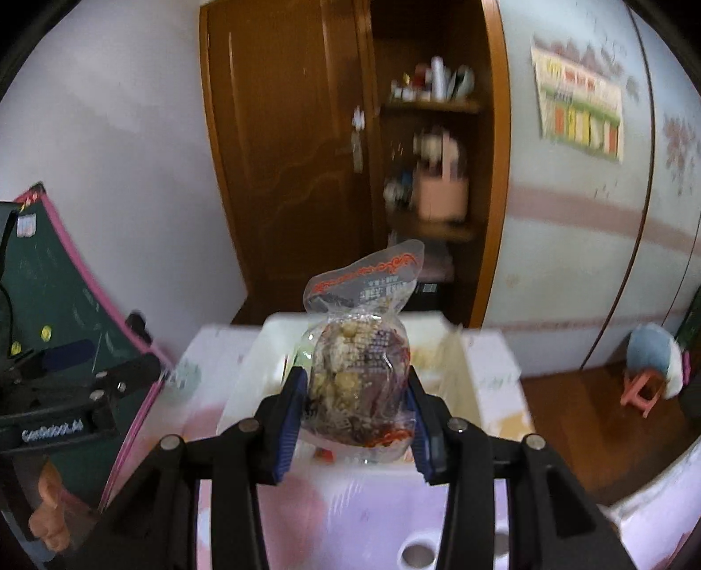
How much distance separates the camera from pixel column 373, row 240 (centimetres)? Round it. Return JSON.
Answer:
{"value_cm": 149}
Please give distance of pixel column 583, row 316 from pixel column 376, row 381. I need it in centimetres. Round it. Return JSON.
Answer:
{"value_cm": 128}
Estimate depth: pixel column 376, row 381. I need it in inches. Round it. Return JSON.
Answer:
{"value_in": 4}
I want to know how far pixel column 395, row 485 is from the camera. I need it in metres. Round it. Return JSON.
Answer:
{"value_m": 0.27}
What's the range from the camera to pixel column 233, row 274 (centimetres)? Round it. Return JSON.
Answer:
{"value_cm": 159}
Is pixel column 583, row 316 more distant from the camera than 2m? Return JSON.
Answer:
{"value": false}
